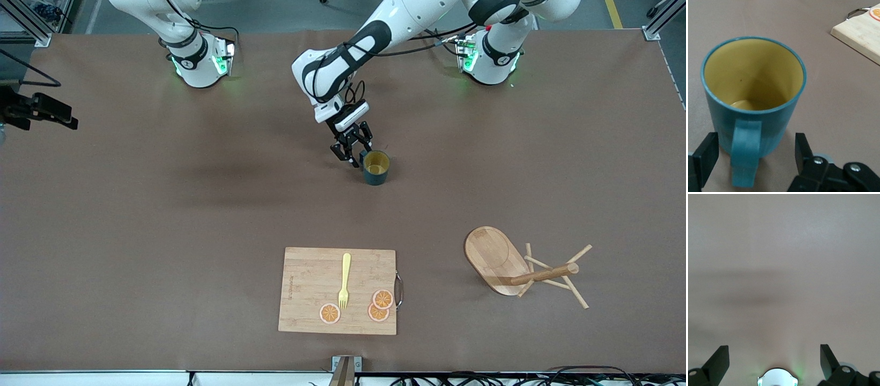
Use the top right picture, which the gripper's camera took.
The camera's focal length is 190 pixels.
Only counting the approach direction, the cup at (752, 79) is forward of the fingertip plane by 2.3 inches.
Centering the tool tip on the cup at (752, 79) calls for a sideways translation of 0.3 inches left.
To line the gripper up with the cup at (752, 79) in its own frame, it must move 2.1 inches up.
